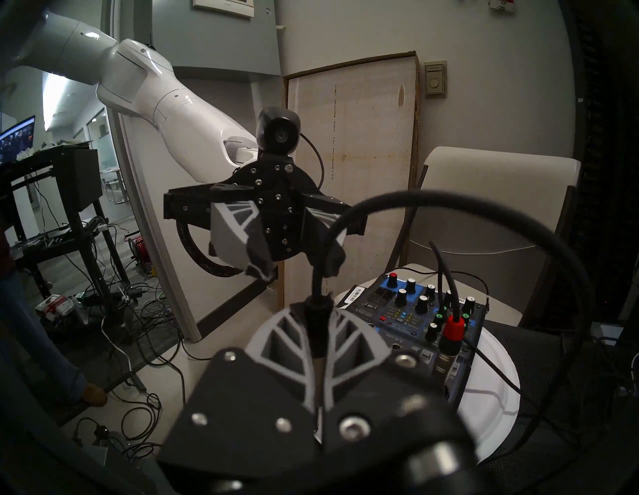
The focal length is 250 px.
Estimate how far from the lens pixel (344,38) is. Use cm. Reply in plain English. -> Its depth is about 96.8 centimeters.
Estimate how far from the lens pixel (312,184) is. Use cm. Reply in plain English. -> Its depth is about 18.6 centimeters.
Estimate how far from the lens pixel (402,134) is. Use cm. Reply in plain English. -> Its depth is about 90.8 centimeters.
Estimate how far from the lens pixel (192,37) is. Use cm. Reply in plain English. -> Its depth is about 74.6 centimeters.
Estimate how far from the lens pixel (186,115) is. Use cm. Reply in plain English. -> Its depth is about 26.8 centimeters.
